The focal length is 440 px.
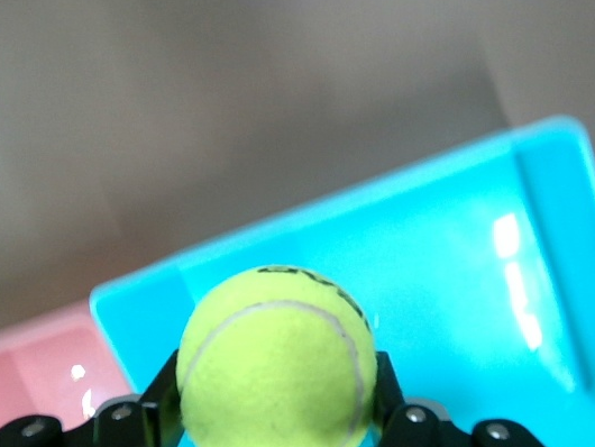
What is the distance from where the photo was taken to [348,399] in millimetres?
123

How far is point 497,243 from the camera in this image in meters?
0.332

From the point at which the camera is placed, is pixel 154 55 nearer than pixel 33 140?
Yes

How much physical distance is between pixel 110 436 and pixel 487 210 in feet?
0.978

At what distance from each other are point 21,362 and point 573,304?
20.48 inches

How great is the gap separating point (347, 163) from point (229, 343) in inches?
9.34

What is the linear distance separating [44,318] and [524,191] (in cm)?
45.8

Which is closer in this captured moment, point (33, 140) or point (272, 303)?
point (272, 303)

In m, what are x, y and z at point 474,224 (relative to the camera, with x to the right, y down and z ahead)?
(0.137, 0.000, 0.332)

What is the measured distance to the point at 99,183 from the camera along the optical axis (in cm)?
39.1

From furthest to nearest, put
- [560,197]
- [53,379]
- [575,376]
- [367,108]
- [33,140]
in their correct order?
[53,379]
[33,140]
[575,376]
[367,108]
[560,197]

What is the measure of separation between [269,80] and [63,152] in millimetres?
201

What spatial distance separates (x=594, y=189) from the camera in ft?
0.691

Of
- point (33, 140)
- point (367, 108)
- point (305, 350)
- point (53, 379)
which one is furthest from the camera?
point (53, 379)

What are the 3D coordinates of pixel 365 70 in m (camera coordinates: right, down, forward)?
(0.051, -0.114, 0.318)

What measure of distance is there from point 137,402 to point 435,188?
0.881 feet

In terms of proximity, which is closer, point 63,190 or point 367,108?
point 367,108

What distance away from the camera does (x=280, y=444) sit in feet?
0.404

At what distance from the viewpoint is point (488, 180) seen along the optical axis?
12.63 inches

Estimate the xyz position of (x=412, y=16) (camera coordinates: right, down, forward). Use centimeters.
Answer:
(8.2, -14.8, 30.2)

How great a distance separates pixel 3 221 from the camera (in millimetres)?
424

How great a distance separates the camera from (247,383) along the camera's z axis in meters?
0.123

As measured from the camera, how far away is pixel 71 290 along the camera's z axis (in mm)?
428
